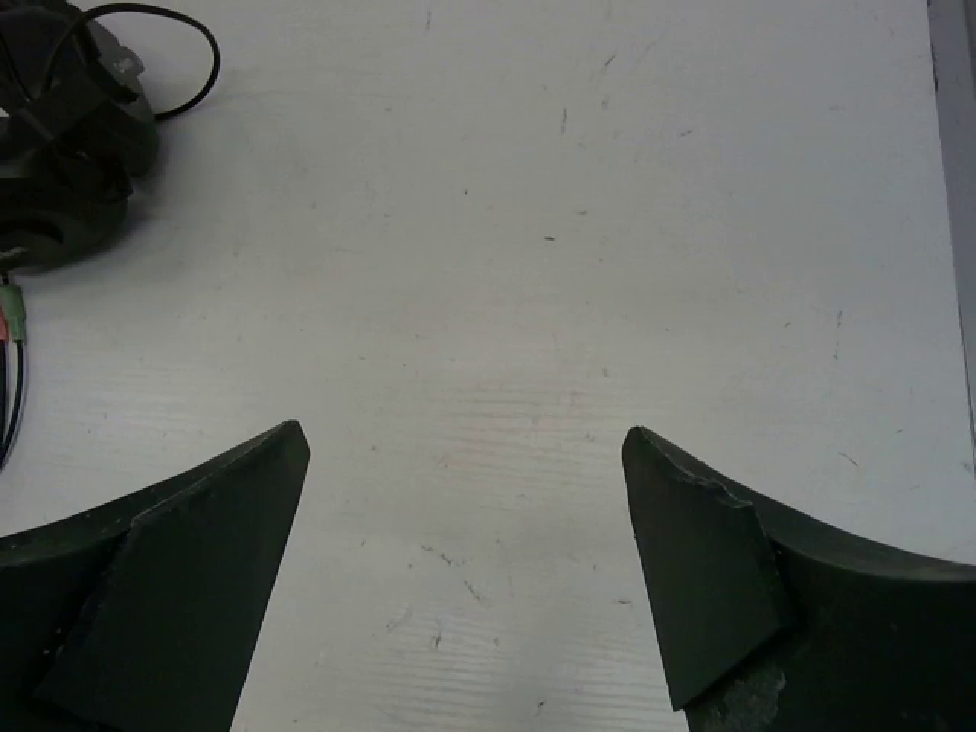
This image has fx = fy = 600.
Input: Which side would I find the headphones at [80, 136] on relative to my fingers, left or right?
Output: left
Input: How far forward along the gripper's pointing direction does the headphones at [80, 136] sit relative to the gripper's fingertips? (in mm) A rough figure will do. Number only.
Output: 175
